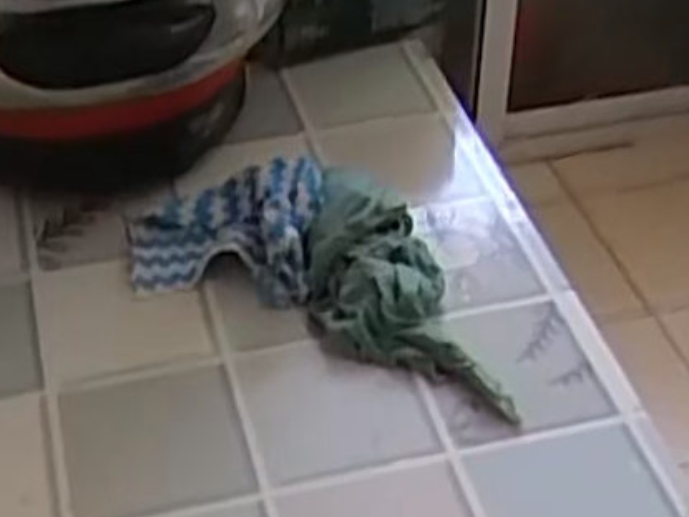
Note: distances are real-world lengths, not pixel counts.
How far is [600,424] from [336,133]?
1.048 feet

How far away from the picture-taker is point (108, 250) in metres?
0.764

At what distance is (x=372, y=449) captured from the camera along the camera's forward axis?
63.9 cm

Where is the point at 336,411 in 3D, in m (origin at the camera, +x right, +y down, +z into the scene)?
(-0.005, 0.084, 0.659)

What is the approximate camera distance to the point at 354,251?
709 mm

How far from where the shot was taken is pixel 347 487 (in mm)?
624

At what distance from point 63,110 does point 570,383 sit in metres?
0.330

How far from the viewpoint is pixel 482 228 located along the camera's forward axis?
0.785m

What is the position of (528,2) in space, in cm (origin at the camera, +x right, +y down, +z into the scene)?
(32.4, -45.0, 213.6)

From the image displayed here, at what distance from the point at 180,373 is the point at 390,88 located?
33.5 cm

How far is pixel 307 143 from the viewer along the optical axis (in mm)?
880

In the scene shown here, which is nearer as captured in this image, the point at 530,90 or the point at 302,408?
the point at 302,408

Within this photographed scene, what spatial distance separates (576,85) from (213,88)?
5.350ft

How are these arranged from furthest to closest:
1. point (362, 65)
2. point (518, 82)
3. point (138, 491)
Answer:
point (518, 82), point (362, 65), point (138, 491)

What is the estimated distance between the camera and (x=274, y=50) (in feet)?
2.933

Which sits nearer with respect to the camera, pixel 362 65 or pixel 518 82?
pixel 362 65

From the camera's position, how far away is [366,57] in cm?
96.1

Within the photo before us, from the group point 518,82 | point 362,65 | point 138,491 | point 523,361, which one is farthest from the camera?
point 518,82

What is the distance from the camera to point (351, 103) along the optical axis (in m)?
0.922

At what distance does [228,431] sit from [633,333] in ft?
4.342

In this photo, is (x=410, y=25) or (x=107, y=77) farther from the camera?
(x=410, y=25)

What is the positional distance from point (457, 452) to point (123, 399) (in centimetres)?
18.6

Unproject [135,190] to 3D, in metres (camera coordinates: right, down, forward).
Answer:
(-0.152, -0.049, 0.875)
